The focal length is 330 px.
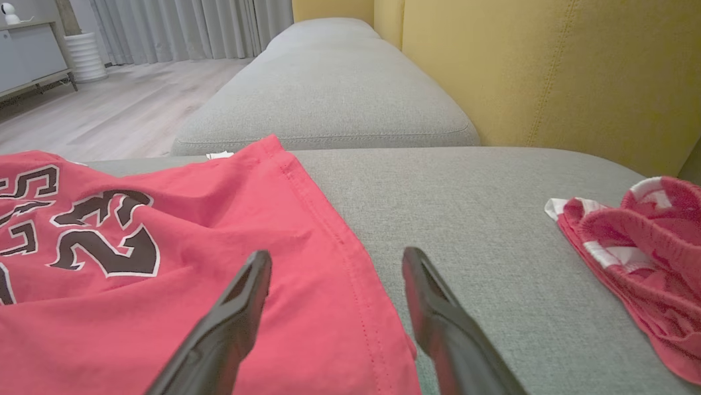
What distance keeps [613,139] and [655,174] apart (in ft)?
0.381

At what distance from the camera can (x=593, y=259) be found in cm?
20.8

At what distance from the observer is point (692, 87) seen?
47.5cm

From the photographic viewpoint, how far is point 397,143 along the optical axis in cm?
54.8

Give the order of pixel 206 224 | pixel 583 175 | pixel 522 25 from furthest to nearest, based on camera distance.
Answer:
pixel 522 25 > pixel 583 175 > pixel 206 224

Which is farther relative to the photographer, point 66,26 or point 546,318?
point 66,26

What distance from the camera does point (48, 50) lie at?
2.207 metres

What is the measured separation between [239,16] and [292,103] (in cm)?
315.0

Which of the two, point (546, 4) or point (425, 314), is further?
point (546, 4)

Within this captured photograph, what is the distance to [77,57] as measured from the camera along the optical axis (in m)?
2.567

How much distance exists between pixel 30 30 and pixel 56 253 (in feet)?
9.485

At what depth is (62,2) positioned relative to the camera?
8.244 feet

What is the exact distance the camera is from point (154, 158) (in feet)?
1.321

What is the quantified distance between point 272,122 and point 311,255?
1.375 ft

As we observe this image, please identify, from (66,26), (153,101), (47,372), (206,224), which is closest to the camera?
(47,372)

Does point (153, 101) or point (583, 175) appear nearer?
point (583, 175)

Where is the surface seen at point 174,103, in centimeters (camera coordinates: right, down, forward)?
(-107.9, -57.6, 199.9)

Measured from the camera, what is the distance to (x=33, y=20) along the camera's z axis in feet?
6.783

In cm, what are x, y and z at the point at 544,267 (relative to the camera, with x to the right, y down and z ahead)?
(12.3, 4.5, 20.9)

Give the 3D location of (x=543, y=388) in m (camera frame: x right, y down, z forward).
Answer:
(0.088, 0.087, 0.143)

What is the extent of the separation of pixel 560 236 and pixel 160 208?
0.285 m

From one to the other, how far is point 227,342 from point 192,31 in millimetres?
3866

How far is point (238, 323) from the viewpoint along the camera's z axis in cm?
7.6
